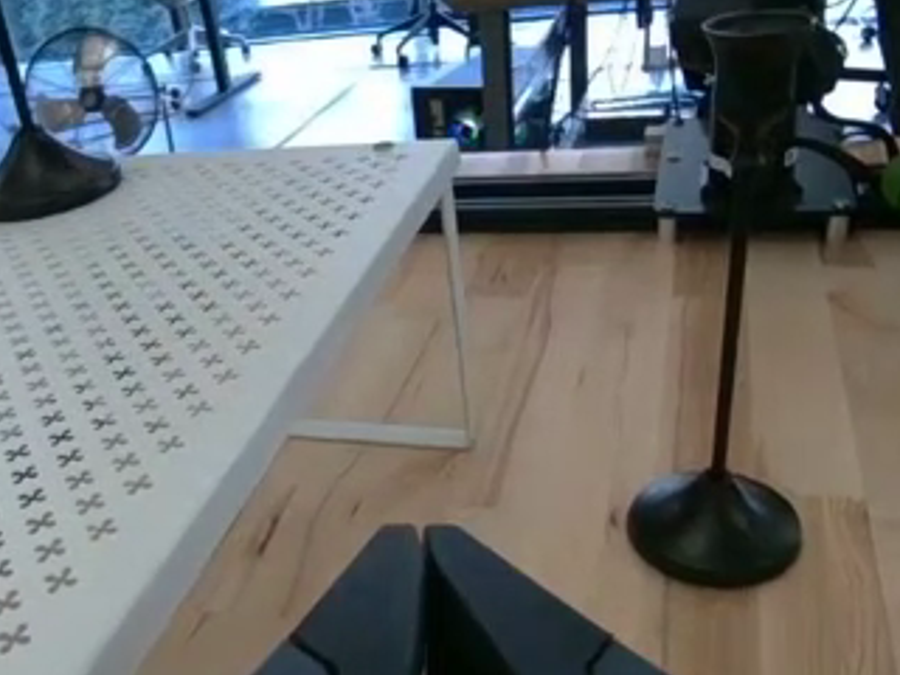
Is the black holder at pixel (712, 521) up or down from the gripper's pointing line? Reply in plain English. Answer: Go down.
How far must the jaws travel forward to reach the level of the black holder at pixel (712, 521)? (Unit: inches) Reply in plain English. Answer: 9.7 inches in the pointing direction.
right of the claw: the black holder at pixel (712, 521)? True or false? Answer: True
